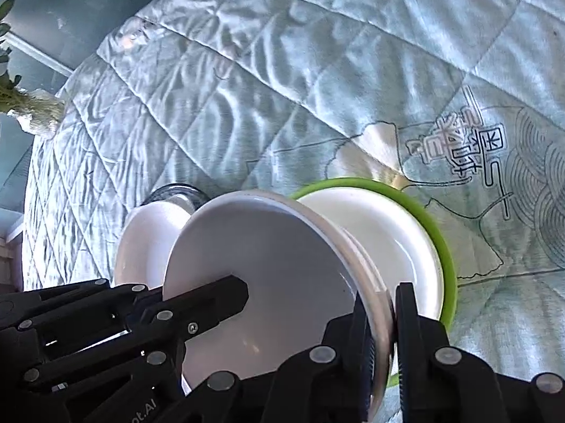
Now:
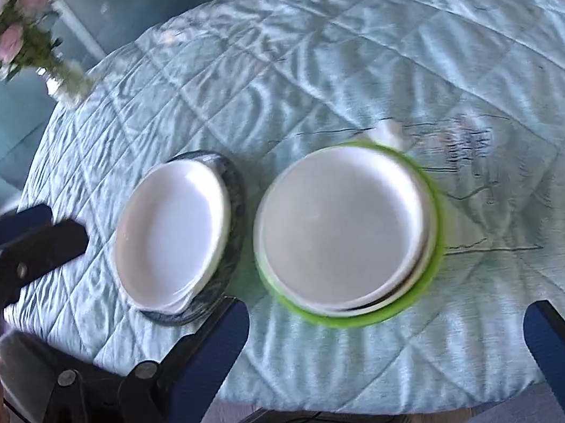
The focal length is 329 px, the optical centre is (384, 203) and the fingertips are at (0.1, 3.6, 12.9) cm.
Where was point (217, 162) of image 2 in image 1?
[193, 199]
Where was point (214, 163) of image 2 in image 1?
[190, 202]
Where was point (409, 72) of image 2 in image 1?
[396, 54]
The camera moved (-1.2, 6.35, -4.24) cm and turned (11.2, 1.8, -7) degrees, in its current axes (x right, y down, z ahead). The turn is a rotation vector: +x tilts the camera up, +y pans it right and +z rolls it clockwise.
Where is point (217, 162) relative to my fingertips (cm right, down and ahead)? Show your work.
Match in image 1: (193, 199)
Lens distortion: significant, but it mostly cancels in the depth
Corrected for the turn = (193, 199) rotated by (-11.2, -1.8, 7) degrees = (175, 240)
Parallax in y = 240 − 162 = 78 px
Pixels from centre = 240 − 203 = 37 px
Depth = (focal length × move down − pixels from centre × move ahead) ÷ parallax = (329 × 6.35 − 37 × (-4.24)) ÷ 78 = (2089.15 − (-156.88)) ÷ 78 = 2246.03 ÷ 78 = 28.8 cm
Right of the camera ≈ -16.2 cm
Down from the camera ≈ -4.0 cm
From the fingertips = (right, down, depth) − fingertips = (-16.2, -4.0, 28.8) − (0.1, 3.6, 12.9) = (-16.3, -7.6, 15.9) cm
Would closing now pinch that exact spot? no
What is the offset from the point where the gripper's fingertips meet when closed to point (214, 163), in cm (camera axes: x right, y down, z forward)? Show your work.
Match in image 1: (190, 202)
Lens distortion: significant, but it mostly cancels in the depth
Corrected for the turn = (190, 202) rotated by (-11.2, -1.8, 7) degrees = (171, 242)
Parallax in y = 242 − 163 = 79 px
Pixels from centre = 242 − 203 = 39 px
Depth = (focal length × move down − pixels from centre × move ahead) ÷ parallax = (329 × 6.35 − 39 × (-4.24)) ÷ 79 = (2089.15 − (-165.36)) ÷ 79 = 2254.51 ÷ 79 = 28.5 cm
Right of the camera ≈ -16.4 cm
Down from the camera ≈ -3.8 cm
From the fingertips = (right, down, depth) − fingertips = (-16.4, -3.8, 28.5) − (0.1, 3.6, 12.9) = (-16.5, -7.4, 15.6) cm
Would closing now pinch that exact spot? no
